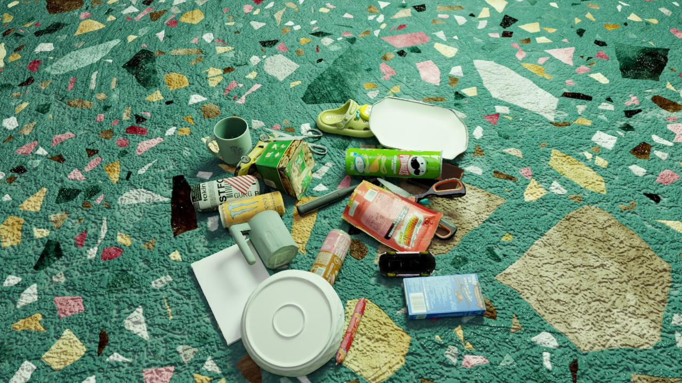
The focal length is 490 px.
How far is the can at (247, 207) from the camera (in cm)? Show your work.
Edge pixels: (220, 217), (283, 202)
Physical span parallel to the image plane ≈ 15.2 cm
Apparent span = √((283 - 220)² + (217 - 202)²) = 65 px
Depth = focal length · physical span / apparent span = 490 · 15.2 / 65 = 114.6 cm
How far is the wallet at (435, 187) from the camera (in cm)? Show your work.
Edge pixels: (407, 180), (462, 175)
Physical span parallel to the image plane ≈ 13.8 cm
Apparent span = √((462 - 407)² + (180 - 175)²) = 55 px
Depth = focal length · physical span / apparent span = 490 · 13.8 / 55 = 122.9 cm
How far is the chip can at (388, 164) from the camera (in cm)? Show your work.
Edge pixels: (345, 161), (442, 165)
Physical span parallel to the image plane ≈ 23.8 cm
Apparent span = √((442 - 345)² + (165 - 161)²) = 97 px
Depth = focal length · physical span / apparent span = 490 · 23.8 / 97 = 120.2 cm
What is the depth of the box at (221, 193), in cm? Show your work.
Edge pixels: (191, 199), (259, 186)
Physical span parallel to the image plane ≈ 16.9 cm
Apparent span = √((259 - 191)² + (199 - 186)²) = 69 px
Depth = focal length · physical span / apparent span = 490 · 16.9 / 69 = 120.0 cm
